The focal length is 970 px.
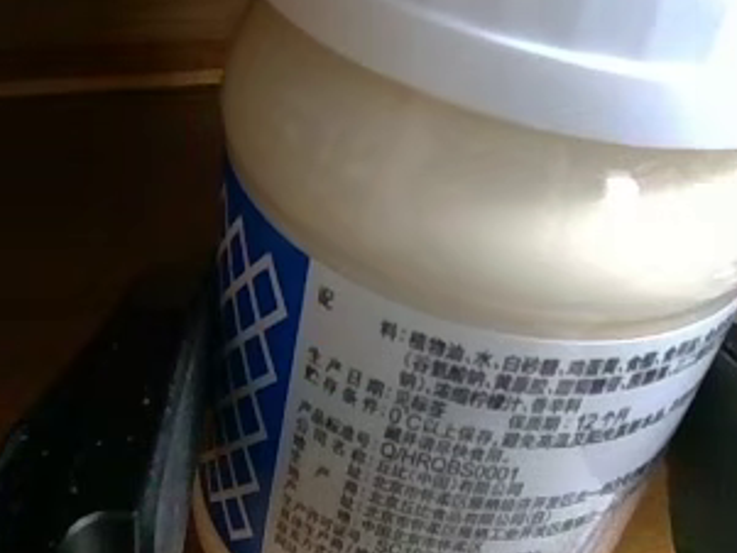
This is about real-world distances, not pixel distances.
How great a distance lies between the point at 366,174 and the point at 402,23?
0.01 meters

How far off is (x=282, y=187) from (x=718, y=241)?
0.04 meters

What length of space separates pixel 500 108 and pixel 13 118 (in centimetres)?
16.5

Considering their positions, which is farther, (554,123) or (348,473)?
(348,473)

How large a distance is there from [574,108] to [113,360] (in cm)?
4.6

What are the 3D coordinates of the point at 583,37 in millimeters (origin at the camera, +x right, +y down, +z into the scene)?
(14, -16, 62)

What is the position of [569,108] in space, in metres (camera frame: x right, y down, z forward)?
(0.014, -0.011, 0.065)

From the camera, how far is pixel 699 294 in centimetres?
7.7

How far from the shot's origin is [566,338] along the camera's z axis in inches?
2.99

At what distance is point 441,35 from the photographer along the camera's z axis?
65 mm

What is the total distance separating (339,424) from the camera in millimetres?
87

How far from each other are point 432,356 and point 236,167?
24 millimetres

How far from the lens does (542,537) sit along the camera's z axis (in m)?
0.09

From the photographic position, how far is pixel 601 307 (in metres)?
0.07

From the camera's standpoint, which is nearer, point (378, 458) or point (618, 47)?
point (618, 47)

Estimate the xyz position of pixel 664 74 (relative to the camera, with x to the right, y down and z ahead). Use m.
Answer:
(0.020, -0.014, 0.064)

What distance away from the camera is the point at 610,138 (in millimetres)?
66

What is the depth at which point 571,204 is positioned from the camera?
7.1cm

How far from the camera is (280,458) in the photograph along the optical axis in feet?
0.31

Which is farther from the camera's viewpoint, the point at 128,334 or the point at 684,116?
the point at 128,334
